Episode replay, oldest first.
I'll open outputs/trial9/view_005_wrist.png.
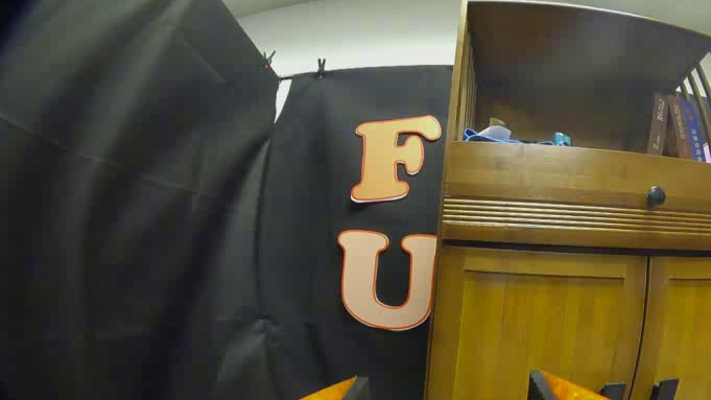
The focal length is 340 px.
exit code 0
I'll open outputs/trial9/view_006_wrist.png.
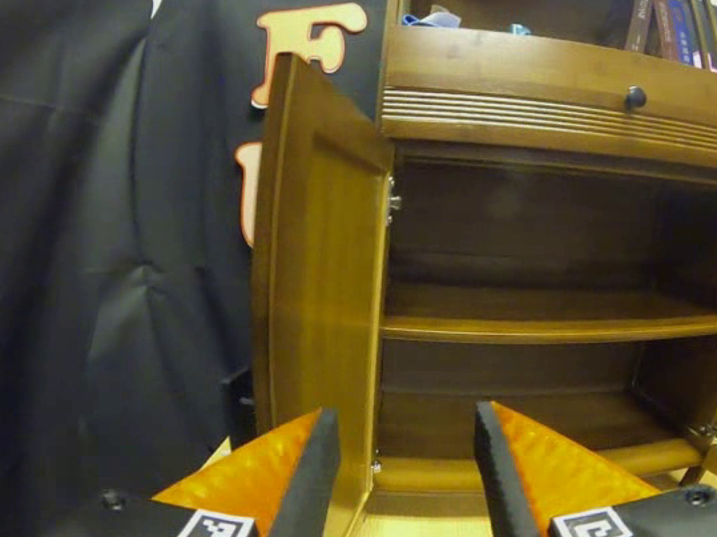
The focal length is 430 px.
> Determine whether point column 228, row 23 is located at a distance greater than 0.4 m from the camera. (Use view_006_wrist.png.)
yes
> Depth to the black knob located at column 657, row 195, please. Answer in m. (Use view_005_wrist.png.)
Approximately 0.284 m.
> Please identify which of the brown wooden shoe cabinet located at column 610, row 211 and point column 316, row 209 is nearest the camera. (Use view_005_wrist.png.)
The brown wooden shoe cabinet located at column 610, row 211 sits closer.
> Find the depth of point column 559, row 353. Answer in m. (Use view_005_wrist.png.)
Roughly 0.314 m.
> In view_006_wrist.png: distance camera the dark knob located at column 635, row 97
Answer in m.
That's 0.352 m.
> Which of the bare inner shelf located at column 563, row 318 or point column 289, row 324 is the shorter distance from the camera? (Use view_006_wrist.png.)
Point column 289, row 324 is nearer the lens.
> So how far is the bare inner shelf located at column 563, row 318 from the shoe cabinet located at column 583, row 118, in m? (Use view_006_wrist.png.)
roughly 0.290 m
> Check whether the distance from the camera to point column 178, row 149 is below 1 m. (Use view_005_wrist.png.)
yes
